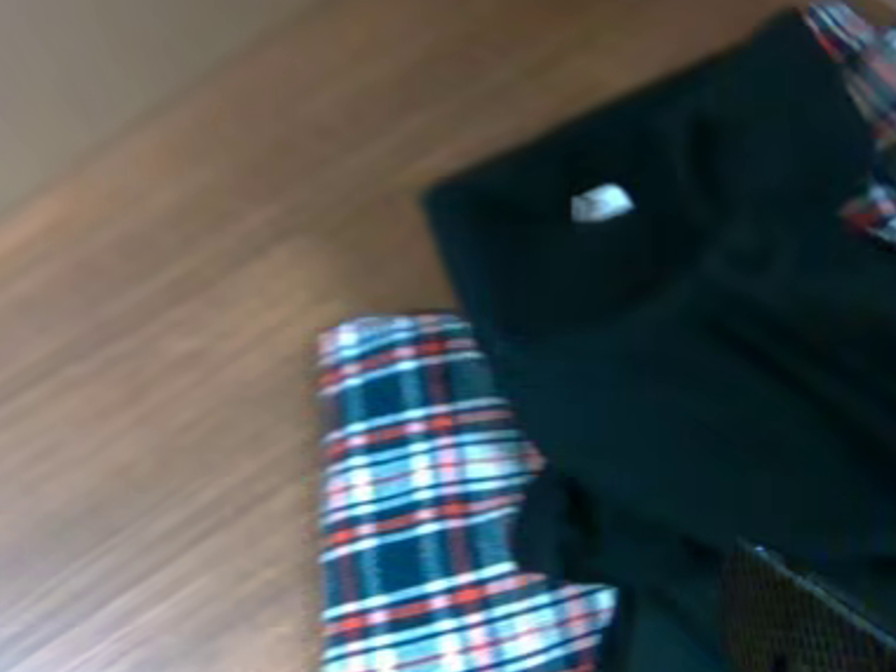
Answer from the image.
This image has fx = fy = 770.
Is the straight-line separation between the dark fabric @ (777, 395) and the gripper's fingertips at most 0.37 meters? (Y/N)
Y
Left or right: which way does the plaid shirt @ (457, 637) travel to reach the dark fabric @ (777, 395) in this shot?
right
In the image, to move the dark fabric @ (777, 395) to the plaid shirt @ (457, 637), is the direction down or up?
down
